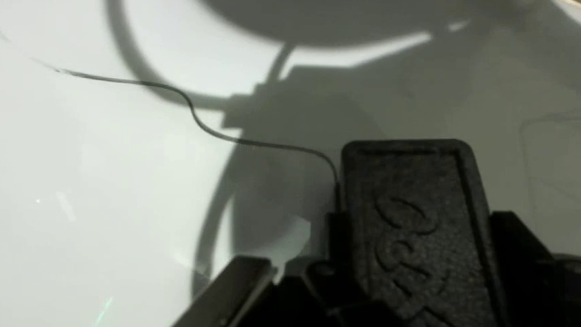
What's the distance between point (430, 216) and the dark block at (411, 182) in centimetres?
approx. 1.6cm
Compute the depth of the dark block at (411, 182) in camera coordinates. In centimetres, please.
approx. 17.2cm
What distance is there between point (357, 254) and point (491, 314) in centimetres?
approx. 4.2cm
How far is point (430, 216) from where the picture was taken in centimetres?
approx. 16.1cm
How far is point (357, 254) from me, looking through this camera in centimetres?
approx. 15.0cm
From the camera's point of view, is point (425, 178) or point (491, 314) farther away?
point (425, 178)
